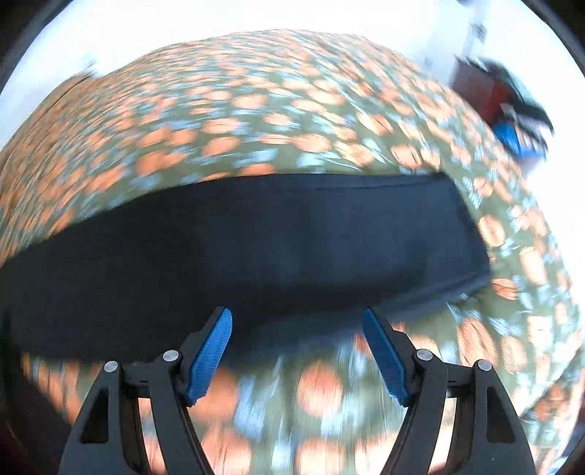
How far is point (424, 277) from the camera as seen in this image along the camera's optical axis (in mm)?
163

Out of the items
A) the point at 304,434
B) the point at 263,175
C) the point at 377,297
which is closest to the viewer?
the point at 304,434

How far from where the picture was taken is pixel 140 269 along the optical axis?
160 millimetres

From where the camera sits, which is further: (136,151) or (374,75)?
(374,75)

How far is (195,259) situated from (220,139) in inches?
6.43

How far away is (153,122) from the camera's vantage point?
0.277m

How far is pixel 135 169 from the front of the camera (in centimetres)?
22.3

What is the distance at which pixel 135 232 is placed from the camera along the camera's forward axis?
0.170 metres

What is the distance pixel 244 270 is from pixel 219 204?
6.7 cm

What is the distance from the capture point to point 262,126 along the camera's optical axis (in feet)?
0.820

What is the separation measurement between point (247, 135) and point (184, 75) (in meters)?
0.428

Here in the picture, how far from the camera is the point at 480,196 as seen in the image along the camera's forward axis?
20.2cm

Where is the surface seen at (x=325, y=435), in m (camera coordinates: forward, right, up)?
(0.110, 0.019, -0.122)

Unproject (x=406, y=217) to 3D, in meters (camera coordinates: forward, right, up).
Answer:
(0.188, 0.101, 0.030)

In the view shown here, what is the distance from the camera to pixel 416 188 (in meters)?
0.204

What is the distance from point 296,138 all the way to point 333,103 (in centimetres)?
11.9

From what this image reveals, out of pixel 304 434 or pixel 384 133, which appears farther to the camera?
pixel 384 133
